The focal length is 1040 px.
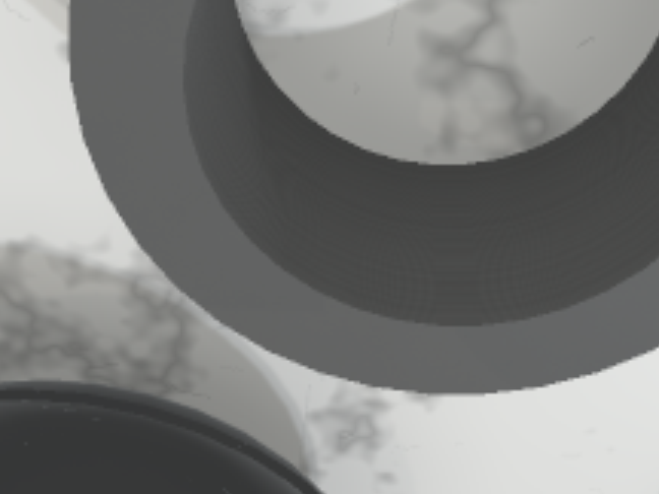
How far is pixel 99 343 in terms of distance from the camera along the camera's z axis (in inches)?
9.08

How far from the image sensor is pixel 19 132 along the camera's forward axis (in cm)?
20.1

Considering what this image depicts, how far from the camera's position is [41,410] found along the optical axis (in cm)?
23.5

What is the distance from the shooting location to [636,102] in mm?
181

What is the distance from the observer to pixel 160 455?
0.245 meters

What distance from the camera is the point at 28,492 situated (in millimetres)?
255
